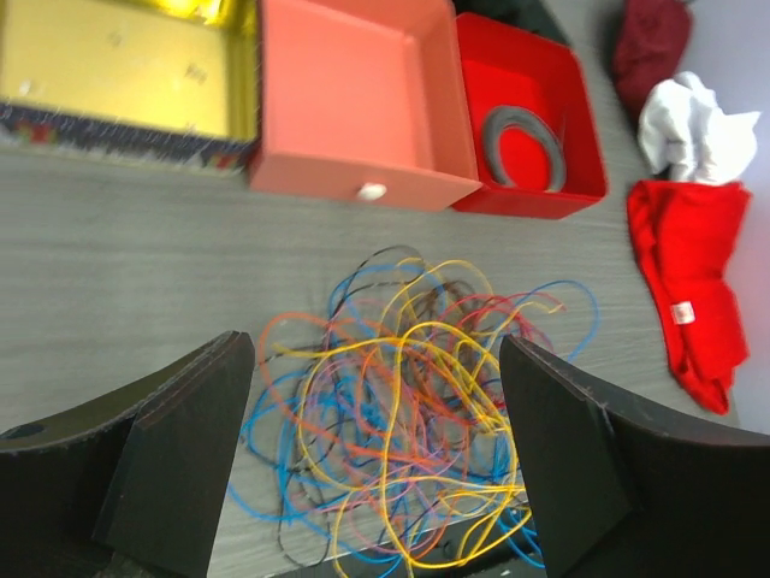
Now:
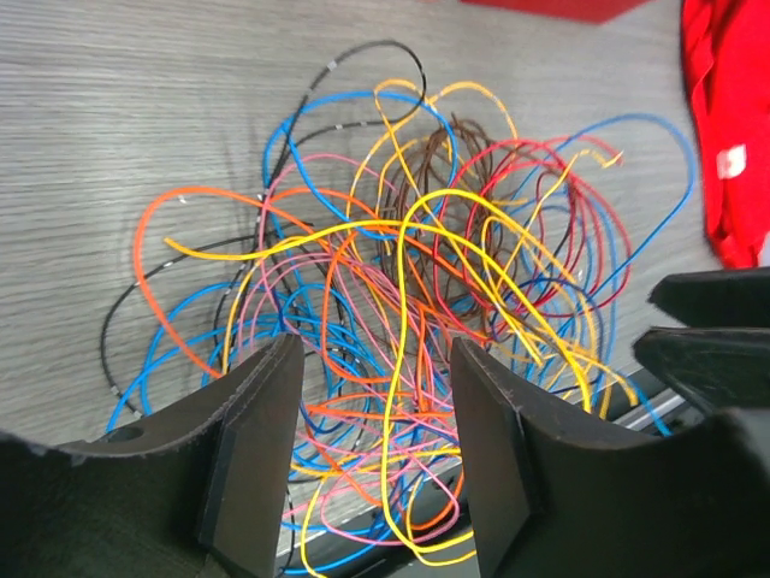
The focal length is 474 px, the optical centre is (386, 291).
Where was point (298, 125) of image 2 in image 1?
[353, 283]
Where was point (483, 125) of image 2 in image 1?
[470, 284]
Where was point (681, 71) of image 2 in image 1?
[632, 247]
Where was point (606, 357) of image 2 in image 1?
hidden
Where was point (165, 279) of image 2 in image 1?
[271, 366]
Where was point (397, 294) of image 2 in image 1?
[407, 389]
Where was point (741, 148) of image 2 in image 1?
[688, 303]
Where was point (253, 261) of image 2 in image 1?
[319, 359]
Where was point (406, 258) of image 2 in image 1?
[413, 366]
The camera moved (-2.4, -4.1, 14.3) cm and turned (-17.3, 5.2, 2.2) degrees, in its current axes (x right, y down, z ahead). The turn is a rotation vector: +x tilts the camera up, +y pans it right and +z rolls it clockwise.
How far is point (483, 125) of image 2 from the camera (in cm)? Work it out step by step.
In image 1: (470, 284)
Lens distortion: small
Corrected for the turn = (470, 284) rotated by (17.3, -5.2, -2.2) degrees = (426, 134)
Shift in x = 426 - 483 = -57 px
Pixels from centre = 426 - 386 = 40 px
Depth = (focal length × move right - pixels from centre × move ahead) / shift = (474 × (-2.4) - 40 × 14.3) / (-57) = (-1137.6 - 572) / (-57) = -1709.6 / (-57) = 30.0 cm
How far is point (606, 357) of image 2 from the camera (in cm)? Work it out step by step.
In image 1: hidden, so can't triangulate
Depth by eye ≈ 38.1 cm
